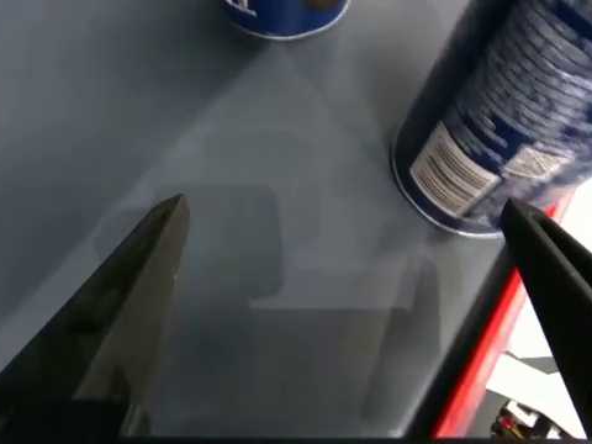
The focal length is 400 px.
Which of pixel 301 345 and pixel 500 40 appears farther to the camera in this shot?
pixel 301 345

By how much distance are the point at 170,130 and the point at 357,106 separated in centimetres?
8.1

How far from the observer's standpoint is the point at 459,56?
110mm

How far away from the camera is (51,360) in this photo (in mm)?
72

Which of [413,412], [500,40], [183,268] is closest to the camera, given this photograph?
[500,40]

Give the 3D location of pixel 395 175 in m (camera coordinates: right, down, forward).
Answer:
(0.041, -0.019, 0.166)

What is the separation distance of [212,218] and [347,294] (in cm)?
6.0

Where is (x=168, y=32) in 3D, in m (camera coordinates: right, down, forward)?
(-0.060, -0.089, 0.196)

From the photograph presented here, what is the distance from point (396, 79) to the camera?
0.183m

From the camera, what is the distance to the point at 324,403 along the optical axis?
135 mm

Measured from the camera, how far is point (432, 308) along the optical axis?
146 mm

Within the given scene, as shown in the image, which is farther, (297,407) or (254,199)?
(254,199)

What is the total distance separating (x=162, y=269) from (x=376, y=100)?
12.2cm

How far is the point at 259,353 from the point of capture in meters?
0.142

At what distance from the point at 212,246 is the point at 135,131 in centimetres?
6.3

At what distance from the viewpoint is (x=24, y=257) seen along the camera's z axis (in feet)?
0.514

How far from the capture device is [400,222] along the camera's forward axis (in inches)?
6.22

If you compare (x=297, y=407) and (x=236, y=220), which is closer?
(x=297, y=407)

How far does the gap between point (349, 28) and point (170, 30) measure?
0.085 m

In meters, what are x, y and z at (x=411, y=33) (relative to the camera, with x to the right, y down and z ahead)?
(0.056, -0.090, 0.193)

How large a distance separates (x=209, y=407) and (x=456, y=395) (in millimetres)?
86

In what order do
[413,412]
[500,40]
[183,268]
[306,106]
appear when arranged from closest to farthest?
[500,40] < [413,412] < [183,268] < [306,106]

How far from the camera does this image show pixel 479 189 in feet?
0.420
